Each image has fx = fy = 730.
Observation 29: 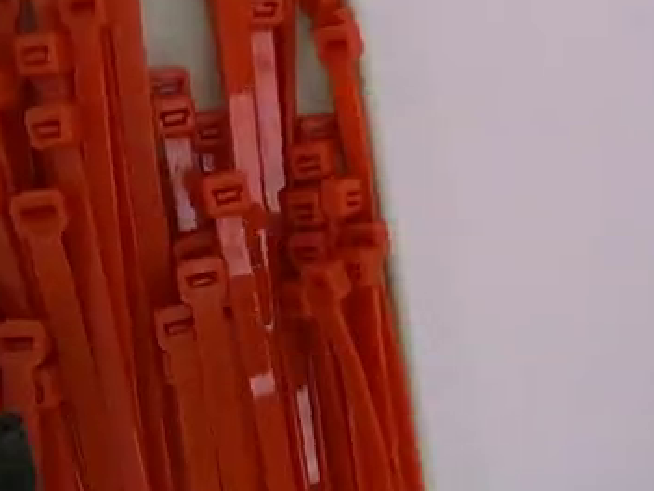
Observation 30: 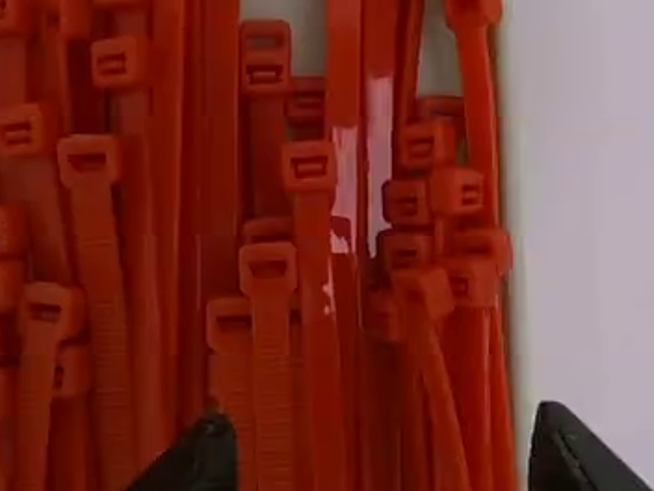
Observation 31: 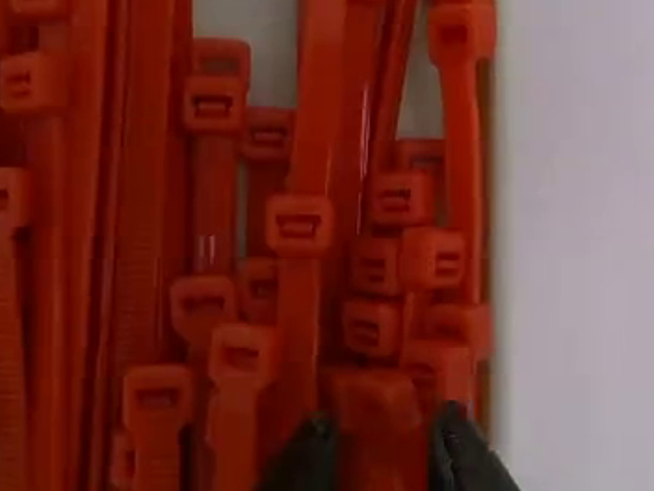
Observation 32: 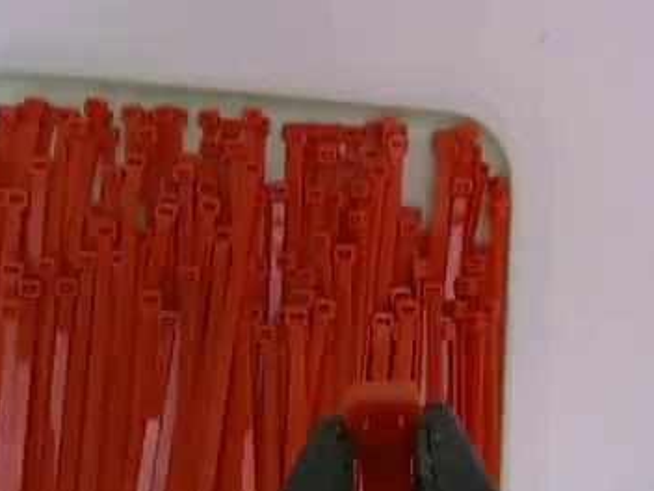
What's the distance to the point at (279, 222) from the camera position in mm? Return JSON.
{"result_mm": 327}
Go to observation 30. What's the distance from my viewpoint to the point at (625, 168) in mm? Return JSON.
{"result_mm": 146}
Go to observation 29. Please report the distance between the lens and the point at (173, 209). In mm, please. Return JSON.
{"result_mm": 155}
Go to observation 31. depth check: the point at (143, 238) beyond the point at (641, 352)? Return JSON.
{"result": false}
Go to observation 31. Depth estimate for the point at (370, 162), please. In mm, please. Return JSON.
{"result_mm": 113}
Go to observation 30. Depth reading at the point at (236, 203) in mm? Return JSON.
{"result_mm": 124}
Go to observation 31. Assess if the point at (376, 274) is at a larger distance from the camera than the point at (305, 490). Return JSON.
{"result": true}
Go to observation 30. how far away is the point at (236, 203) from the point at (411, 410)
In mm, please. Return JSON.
{"result_mm": 46}
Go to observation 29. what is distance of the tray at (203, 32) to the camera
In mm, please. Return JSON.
{"result_mm": 160}
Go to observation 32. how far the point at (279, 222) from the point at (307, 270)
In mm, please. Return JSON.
{"result_mm": 27}
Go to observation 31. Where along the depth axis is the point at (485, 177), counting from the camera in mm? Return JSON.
{"result_mm": 111}
